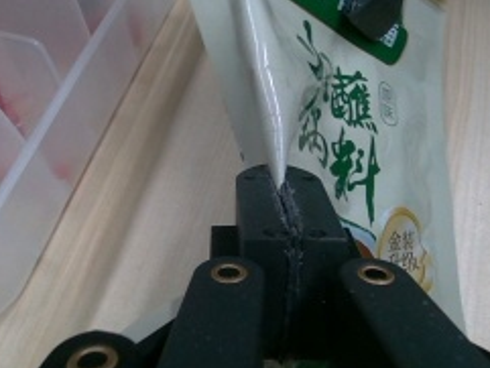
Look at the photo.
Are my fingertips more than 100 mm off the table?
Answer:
no
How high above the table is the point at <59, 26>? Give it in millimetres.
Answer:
50 mm
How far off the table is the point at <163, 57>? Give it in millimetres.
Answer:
0 mm
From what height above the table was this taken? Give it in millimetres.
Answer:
165 mm
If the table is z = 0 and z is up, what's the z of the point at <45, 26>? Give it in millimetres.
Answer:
49 mm
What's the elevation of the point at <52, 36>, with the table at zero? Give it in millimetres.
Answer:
45 mm
